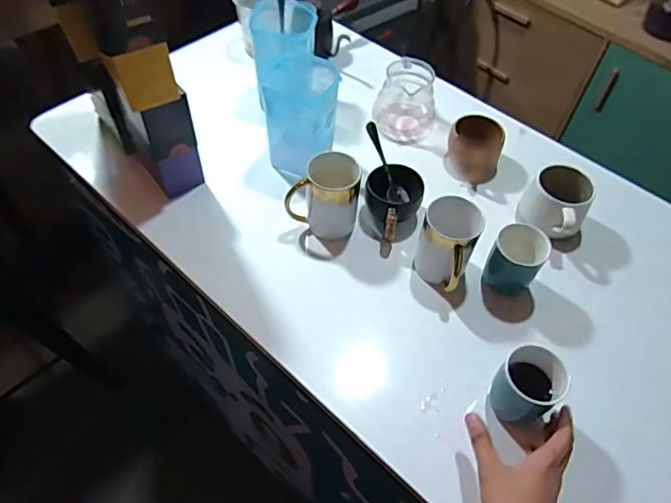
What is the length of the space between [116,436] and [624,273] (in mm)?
1303

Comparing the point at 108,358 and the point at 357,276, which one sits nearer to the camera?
the point at 357,276

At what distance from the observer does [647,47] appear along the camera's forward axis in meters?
1.31

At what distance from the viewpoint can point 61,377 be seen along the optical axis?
141.6 cm

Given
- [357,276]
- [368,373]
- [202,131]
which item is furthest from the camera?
[202,131]

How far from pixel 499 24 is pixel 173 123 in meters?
1.24

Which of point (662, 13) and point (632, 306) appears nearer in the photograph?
point (632, 306)

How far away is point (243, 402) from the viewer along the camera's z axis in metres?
0.98

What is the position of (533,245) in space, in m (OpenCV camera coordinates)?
(0.250, -0.008, 0.639)

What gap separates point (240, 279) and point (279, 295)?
0.06m

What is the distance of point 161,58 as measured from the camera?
1.859ft

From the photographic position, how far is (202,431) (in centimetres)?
135.9

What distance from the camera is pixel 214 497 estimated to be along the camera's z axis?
4.189ft

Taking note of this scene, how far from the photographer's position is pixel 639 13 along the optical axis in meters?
1.33

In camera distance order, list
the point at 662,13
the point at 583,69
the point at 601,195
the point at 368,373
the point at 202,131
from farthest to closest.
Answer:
the point at 583,69 → the point at 662,13 → the point at 601,195 → the point at 202,131 → the point at 368,373

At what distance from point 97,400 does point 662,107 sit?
1763mm

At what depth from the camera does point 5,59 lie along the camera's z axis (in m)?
1.30

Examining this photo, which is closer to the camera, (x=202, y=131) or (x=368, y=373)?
(x=368, y=373)

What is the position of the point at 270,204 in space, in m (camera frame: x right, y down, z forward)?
(-0.096, -0.069, 0.746)

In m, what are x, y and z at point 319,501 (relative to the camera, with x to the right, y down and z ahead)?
(-0.039, 0.618, 1.248)

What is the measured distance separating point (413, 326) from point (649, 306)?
50.6 centimetres

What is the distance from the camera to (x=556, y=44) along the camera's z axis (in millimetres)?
1450

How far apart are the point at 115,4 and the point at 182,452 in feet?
3.82
